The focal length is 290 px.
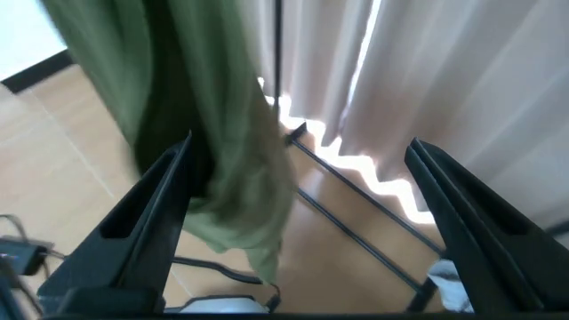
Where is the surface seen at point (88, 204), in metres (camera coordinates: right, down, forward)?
(-0.783, 0.175, 1.142)

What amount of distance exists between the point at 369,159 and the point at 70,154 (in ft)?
4.260

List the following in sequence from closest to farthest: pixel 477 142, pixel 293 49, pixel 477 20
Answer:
pixel 477 20
pixel 477 142
pixel 293 49

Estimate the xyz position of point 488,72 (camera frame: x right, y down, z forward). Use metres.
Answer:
(0.460, -0.199, 0.632)

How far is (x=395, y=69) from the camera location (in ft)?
2.548

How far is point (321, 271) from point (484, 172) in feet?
1.973

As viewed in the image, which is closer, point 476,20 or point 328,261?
point 476,20

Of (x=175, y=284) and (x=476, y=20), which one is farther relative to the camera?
(x=175, y=284)

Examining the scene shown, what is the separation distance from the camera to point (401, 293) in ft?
3.113

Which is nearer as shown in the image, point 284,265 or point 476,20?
point 476,20

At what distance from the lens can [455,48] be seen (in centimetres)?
63.9

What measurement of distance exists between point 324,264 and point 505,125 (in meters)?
0.681

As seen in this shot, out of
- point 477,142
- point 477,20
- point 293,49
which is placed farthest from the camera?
point 293,49

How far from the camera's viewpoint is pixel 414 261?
0.994 meters

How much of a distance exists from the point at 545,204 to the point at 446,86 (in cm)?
43.5

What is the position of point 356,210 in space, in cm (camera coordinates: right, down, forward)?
(28.0, 18.7, 109.7)

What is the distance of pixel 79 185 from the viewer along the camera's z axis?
1.184 metres

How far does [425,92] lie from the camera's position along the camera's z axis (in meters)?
0.768

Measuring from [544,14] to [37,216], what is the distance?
1.641m

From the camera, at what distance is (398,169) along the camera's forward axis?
1.068 metres

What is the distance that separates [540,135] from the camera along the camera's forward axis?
25.74 inches

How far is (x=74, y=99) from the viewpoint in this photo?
1.408 metres

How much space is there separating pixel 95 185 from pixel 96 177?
38 mm
